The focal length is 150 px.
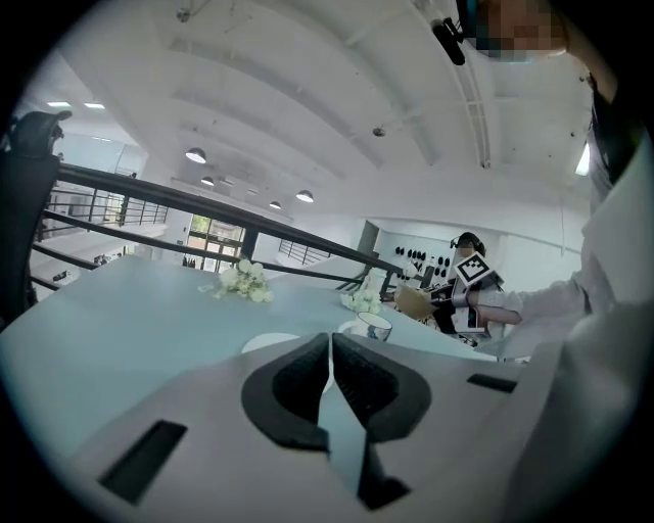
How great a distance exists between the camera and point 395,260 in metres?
4.995

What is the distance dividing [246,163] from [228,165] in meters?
0.781

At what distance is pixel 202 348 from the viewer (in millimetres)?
180

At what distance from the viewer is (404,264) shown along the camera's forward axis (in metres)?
4.775

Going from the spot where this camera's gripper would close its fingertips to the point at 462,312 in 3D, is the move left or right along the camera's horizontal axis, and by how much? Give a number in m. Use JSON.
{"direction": "right", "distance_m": 0.252}

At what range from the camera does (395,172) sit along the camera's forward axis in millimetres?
3402

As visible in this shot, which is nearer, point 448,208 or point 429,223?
point 448,208

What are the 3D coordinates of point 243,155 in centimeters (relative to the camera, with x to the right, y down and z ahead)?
(-266.2, -330.2, 403.4)

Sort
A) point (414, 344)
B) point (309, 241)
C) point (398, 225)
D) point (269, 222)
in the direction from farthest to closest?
point (398, 225)
point (309, 241)
point (269, 222)
point (414, 344)

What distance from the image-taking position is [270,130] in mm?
3158

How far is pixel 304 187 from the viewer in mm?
5613

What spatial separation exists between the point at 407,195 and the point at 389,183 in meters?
0.644

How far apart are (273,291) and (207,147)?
595.1 cm

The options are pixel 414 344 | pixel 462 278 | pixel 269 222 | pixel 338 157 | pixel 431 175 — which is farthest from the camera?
pixel 338 157

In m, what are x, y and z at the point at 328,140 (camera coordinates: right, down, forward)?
(0.038, -2.923, 3.250)

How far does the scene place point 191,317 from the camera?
235mm

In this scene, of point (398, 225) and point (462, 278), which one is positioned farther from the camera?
point (398, 225)

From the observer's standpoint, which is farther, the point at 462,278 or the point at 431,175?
the point at 431,175

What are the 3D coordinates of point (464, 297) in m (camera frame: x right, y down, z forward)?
(0.255, 0.073, 0.226)

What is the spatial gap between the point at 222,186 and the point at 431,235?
7533mm

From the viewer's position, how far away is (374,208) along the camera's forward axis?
372.6 centimetres

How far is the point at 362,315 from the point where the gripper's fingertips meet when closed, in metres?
0.230

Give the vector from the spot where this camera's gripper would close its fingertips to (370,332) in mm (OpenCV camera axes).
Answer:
(73, 85, 157)

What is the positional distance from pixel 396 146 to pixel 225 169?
563.1 cm

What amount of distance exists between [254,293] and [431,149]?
3.963 meters

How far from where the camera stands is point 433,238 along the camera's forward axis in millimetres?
4219

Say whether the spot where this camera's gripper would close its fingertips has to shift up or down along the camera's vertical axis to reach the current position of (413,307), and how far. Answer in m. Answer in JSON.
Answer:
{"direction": "down", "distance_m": 0.058}
